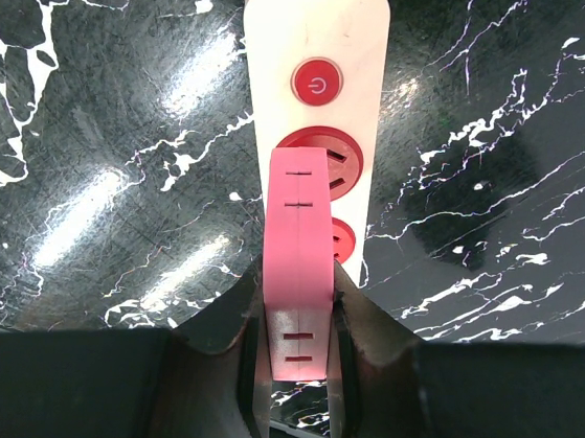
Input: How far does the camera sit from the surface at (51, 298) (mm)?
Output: About 263 millimeters from the camera.
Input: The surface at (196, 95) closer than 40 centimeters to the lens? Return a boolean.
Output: True
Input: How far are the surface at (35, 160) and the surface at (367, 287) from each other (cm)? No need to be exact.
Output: Roughly 20 centimeters in a straight line.
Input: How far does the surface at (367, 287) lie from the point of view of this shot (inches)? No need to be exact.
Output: 10 inches, roughly.
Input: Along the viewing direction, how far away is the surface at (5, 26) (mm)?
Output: Maybe 150 millimeters.
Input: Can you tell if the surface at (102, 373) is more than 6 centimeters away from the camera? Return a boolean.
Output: False
